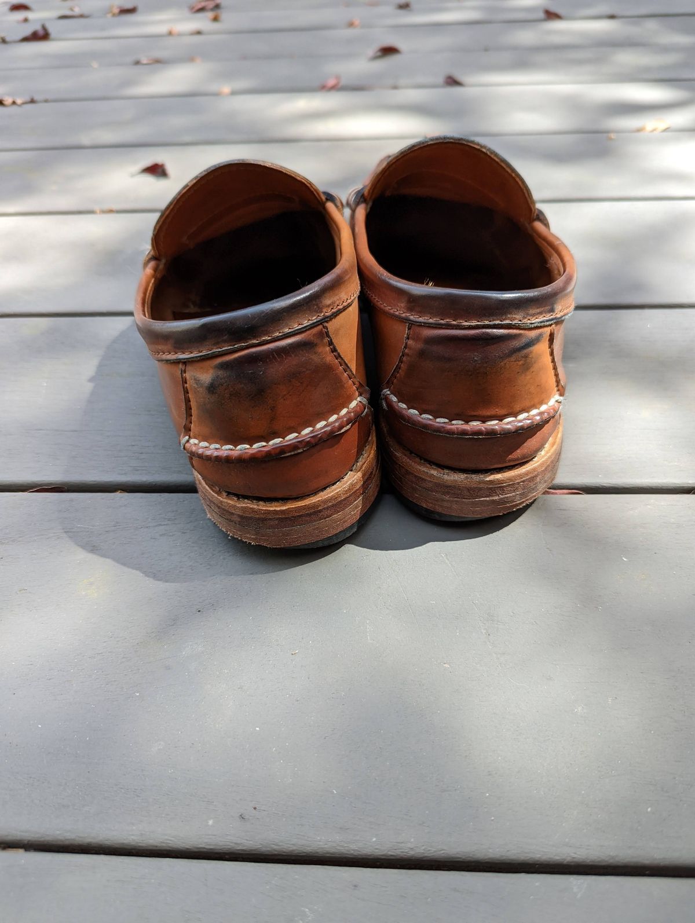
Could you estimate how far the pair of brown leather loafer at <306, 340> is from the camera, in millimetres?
around 351 mm
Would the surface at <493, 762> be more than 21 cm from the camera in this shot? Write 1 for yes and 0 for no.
1
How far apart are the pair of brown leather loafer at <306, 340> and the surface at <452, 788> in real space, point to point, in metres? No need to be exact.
around 0.17 m
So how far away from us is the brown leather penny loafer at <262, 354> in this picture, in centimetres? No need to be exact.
around 35 cm
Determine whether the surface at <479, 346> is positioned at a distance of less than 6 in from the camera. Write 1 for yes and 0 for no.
0
